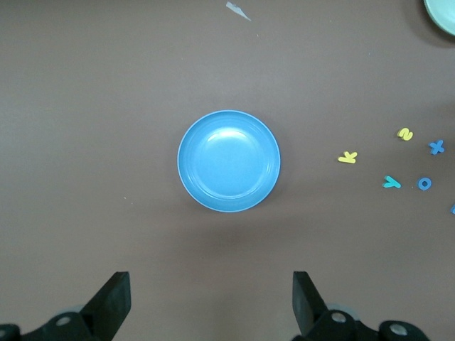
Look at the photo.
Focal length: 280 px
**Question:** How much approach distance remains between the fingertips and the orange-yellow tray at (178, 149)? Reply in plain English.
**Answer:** I can't find the orange-yellow tray in this picture.

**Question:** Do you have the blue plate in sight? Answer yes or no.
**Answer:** Yes

